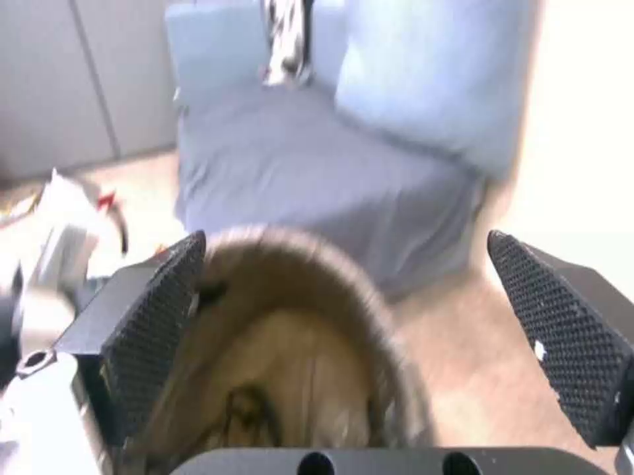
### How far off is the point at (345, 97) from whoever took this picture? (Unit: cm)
108.7 cm

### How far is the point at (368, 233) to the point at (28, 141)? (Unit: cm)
190.1 cm

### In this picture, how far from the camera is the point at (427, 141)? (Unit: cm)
83.5 cm

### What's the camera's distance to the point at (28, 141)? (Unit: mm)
1663 mm

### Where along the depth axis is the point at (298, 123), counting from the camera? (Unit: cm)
109.8 cm

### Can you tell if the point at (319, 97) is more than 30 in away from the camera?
Yes

